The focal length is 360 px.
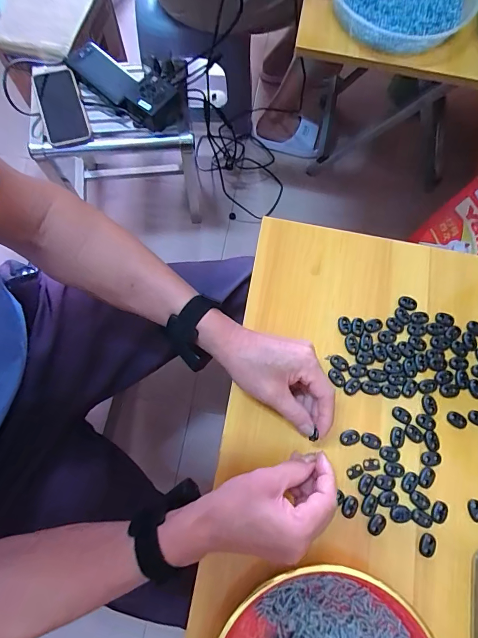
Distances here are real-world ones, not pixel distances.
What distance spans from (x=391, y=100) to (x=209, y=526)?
997mm

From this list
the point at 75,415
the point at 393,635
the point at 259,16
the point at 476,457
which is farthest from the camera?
the point at 259,16

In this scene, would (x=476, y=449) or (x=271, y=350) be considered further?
(x=476, y=449)

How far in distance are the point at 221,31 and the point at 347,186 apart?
0.52m

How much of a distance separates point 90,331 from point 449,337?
0.45m

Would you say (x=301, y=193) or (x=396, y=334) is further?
(x=301, y=193)

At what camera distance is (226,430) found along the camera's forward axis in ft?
1.32

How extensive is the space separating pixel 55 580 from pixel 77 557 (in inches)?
0.82

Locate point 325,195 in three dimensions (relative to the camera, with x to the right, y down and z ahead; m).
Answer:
(0.237, -0.335, 0.988)

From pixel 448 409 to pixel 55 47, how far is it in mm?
874

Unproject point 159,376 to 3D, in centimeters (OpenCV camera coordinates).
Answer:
(-18.7, 13.7, 85.8)

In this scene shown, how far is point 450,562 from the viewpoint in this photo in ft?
1.21

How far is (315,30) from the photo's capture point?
21.95 inches

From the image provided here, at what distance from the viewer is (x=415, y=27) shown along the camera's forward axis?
1.626ft

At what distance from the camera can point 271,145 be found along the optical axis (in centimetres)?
97.2

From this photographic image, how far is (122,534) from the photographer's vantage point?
1.073ft

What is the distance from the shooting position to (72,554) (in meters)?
0.31

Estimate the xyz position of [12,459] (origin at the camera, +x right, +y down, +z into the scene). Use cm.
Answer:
(-25.6, 15.9, 41.0)

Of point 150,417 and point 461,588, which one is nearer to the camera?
point 461,588

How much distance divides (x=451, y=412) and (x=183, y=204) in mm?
770

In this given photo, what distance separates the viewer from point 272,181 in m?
0.96

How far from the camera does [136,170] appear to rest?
85.5 cm

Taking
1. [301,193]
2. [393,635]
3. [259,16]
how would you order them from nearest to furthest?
[393,635]
[259,16]
[301,193]
